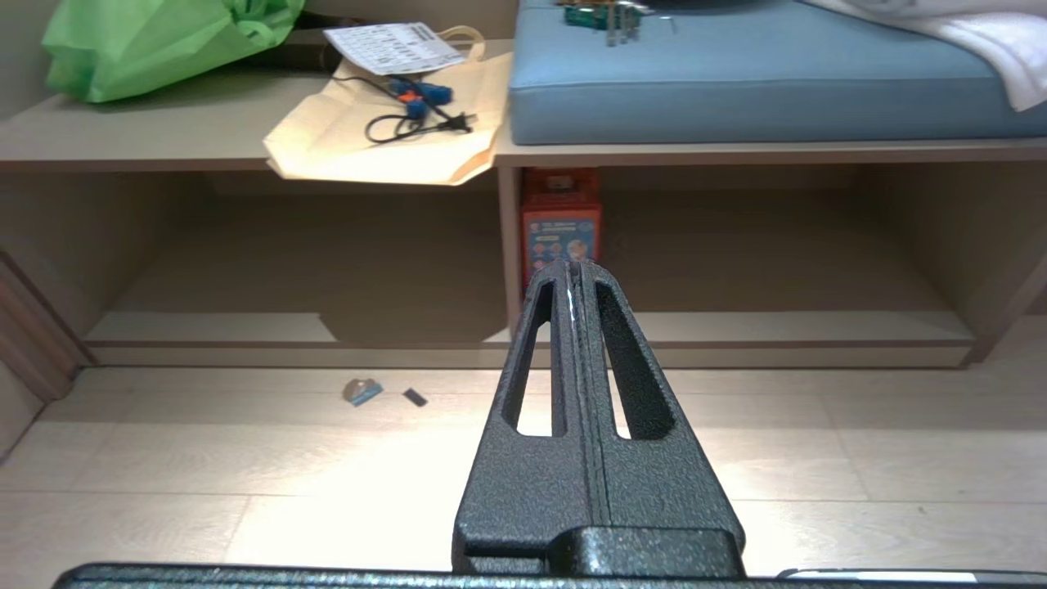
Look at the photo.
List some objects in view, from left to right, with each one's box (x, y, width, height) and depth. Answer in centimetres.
1. green plastic bag: [43, 0, 262, 102]; 81.7 cm
2. beige paper bag: [264, 53, 248, 133]; 71.3 cm
3. white printed paper: [324, 23, 141, 52]; 90.1 cm
4. black power cable: [332, 75, 140, 69]; 74.0 cm
5. blue plastic tool: [389, 79, 64, 40]; 79.0 cm
6. blue cushion: [510, 0, 537, 145]; 66.0 cm
7. red box: [521, 169, 81, 117]; 88.0 cm

